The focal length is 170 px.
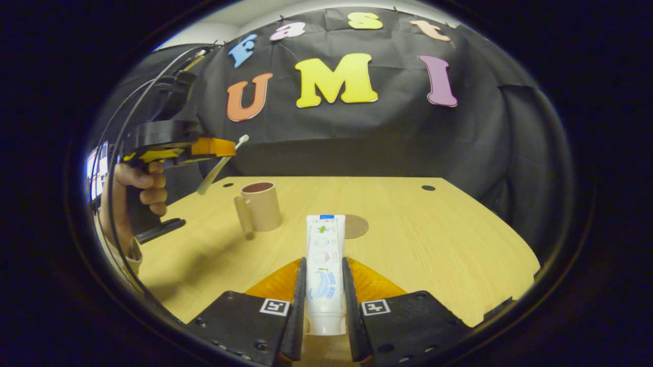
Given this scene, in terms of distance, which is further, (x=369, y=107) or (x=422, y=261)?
(x=369, y=107)

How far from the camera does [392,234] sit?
0.308 meters

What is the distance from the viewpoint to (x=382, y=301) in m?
0.064

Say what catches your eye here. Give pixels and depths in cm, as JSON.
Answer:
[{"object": "toothpaste", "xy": [324, 260], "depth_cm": 12.5}, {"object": "wooden desktop", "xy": [408, 239], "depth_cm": 28.3}]

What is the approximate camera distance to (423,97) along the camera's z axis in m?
0.481

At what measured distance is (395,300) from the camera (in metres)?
0.063

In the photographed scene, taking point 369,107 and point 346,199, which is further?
point 369,107

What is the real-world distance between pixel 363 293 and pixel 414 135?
66.5cm

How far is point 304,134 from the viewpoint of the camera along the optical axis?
0.691m

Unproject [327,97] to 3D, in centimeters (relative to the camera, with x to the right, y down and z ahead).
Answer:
(-0.5, -45.6, 62.5)

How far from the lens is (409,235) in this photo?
29.5 centimetres

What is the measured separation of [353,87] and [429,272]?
2.468ft

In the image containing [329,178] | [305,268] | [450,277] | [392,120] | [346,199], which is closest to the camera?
[305,268]

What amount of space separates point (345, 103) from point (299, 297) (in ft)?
2.393

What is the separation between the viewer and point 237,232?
32.7 centimetres

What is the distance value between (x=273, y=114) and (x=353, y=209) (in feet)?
2.138

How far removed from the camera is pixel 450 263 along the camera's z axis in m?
0.192

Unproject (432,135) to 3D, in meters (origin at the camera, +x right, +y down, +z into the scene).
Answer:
(0.428, -0.241, 0.541)
